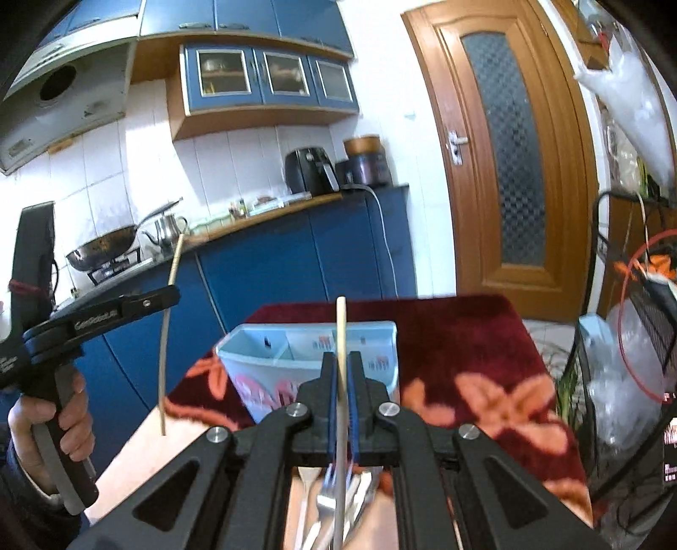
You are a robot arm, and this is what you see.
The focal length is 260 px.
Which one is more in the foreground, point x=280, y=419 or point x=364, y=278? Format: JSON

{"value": "point x=280, y=419"}

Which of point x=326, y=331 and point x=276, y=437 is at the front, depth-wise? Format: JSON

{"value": "point x=276, y=437"}

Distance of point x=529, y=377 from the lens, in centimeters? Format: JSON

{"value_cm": 25.2}

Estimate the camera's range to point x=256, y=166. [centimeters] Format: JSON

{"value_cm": 128.4}

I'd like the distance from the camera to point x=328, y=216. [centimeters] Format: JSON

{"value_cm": 107.0}

